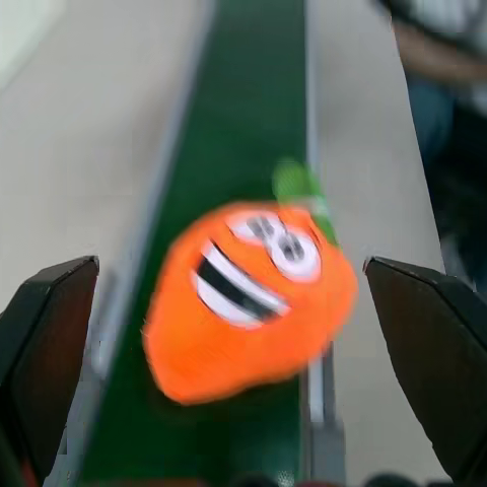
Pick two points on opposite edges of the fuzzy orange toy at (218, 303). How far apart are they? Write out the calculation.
Actual size ≈ 7.4 cm
Opposite edges: (144, 327), (348, 264)
Apparent size = √((348 − 144)² + (327 − 264)²) = 214 px
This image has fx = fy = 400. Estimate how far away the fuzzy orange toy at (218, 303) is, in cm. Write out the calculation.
Depth = focal length × actual size / apparent size = 400 × 7.4 / 214 = 13.8 cm
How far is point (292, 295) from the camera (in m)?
0.130
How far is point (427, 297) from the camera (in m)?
0.077
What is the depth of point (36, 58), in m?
0.371
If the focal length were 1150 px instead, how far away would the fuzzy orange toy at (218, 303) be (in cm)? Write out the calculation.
Depth = focal length × actual size / apparent size = 1150 × 7.4 / 214 = 39.8 cm
